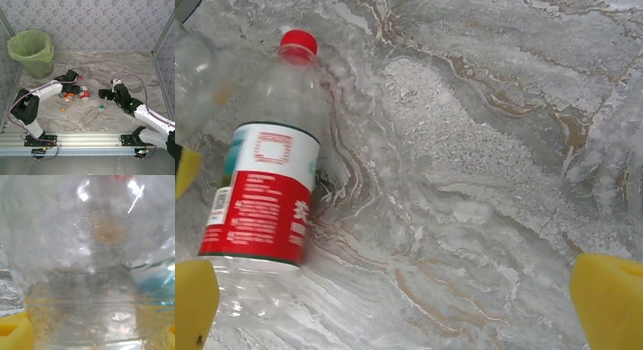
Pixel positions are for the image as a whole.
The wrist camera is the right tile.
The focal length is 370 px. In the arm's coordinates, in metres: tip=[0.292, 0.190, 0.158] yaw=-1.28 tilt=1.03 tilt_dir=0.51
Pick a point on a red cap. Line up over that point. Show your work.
Red cap: at (297, 40)
Going straight down, the gripper lands at: (479, 318)
Offset right in the image ≈ -0.119 m
Offset up in the image ≈ 0.217 m
Image right, in the arm's axes = (cos(yaw), sin(yaw)) = (cos(-1.28), sin(-1.28)) = (0.287, -0.958)
Image up, in the arm's axes = (-sin(yaw), cos(yaw)) = (0.958, 0.287)
Move = offset right · image right + offset up · image up = -0.119 · (0.287, -0.958) + 0.217 · (0.958, 0.287) = (0.174, 0.176) m
Goal = tip + move = (0.292, 0.190) + (0.174, 0.176) = (0.466, 0.366) m
Length of the move = √(0.174² + 0.176²) = 0.247 m
Lined up to begin with (within 0.02 m)? 0.247 ≥ 0.02, so no
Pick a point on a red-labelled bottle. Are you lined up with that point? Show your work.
Red-labelled bottle: at (263, 194)
Going straight down, the gripper lands at: (479, 318)
Offset right in the image ≈ -0.117 m
Offset up in the image ≈ 0.072 m
Image right, in the arm's axes = (cos(yaw), sin(yaw)) = (cos(-1.28), sin(-1.28)) = (0.287, -0.958)
Image up, in the arm's axes = (-sin(yaw), cos(yaw)) = (0.958, 0.287)
Move = offset right · image right + offset up · image up = -0.117 · (0.287, -0.958) + 0.072 · (0.958, 0.287) = (0.035, 0.133) m
Goal = tip + move = (0.292, 0.190) + (0.035, 0.133) = (0.327, 0.323) m
Length of the move = √(0.035² + 0.133²) = 0.138 m
Lined up (within 0.02 m)? 0.138 ≥ 0.02, so no
